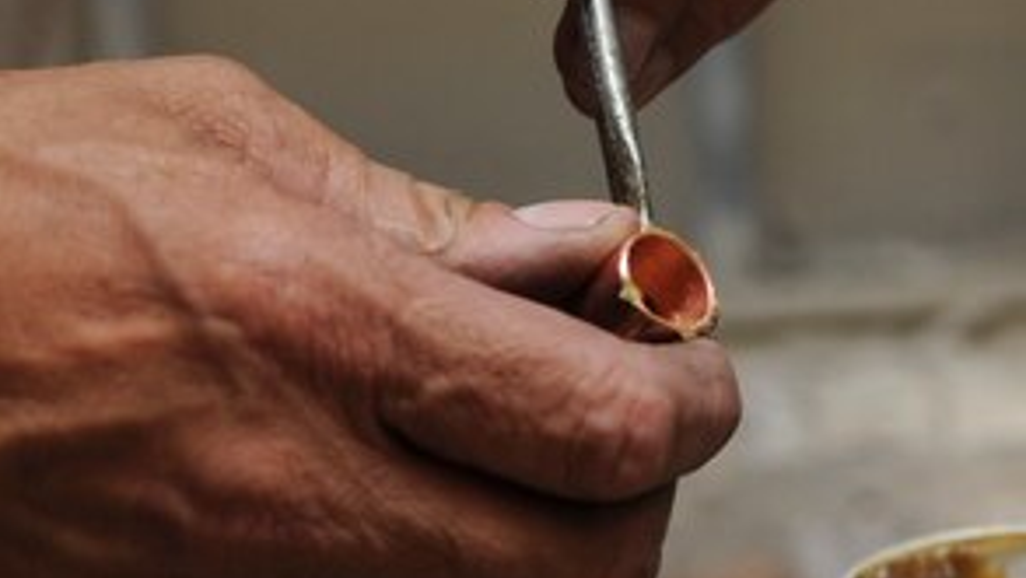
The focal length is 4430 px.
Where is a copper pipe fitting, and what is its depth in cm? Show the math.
Pixel: (653, 289)
Edges: (583, 296), (716, 289)
Size in pixels = sqrt((716 - 583)**2 + (296 - 289)**2) = 133 px
True size ~ 1.8 cm
Distance = focal length * true size / size in pixels = 4430 * 1.8 / 133 = 60.0 cm
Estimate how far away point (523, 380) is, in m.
0.562
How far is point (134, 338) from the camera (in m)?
0.564
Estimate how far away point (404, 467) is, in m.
0.570
